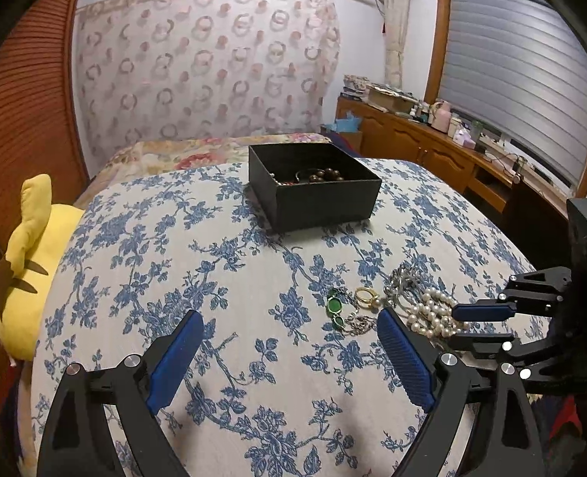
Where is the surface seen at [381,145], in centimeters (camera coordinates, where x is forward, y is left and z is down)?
(169.3, -70.2, -74.0)

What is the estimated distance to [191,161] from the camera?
1.051 metres

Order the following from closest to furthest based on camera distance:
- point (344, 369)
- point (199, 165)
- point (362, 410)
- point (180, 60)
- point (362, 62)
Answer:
point (362, 410), point (344, 369), point (199, 165), point (180, 60), point (362, 62)

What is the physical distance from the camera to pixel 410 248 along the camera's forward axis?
257 millimetres

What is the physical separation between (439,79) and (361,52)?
831 millimetres

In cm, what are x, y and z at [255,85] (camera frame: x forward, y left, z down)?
(172.2, 32.5, -132.2)

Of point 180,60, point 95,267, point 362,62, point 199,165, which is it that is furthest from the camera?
point 362,62

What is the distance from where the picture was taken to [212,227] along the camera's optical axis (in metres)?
0.251

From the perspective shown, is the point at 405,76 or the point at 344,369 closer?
the point at 344,369

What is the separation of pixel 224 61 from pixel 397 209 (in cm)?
197.0

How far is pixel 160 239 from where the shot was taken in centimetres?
22.6

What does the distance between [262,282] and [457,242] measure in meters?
0.274

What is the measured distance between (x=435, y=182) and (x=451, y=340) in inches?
16.16

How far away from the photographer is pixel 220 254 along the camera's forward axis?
8.69 inches

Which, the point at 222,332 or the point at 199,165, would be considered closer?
the point at 222,332

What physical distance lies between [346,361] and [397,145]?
1754 millimetres

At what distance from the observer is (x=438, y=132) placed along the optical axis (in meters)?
1.354

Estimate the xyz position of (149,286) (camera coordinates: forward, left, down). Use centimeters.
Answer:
(18.1, 12.9, 4.2)

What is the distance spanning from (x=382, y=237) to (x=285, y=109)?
6.792 feet

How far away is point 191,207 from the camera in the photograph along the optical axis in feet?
0.903

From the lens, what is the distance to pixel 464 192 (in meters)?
1.133

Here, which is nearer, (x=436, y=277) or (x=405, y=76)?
(x=436, y=277)

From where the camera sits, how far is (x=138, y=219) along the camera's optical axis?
0.815ft
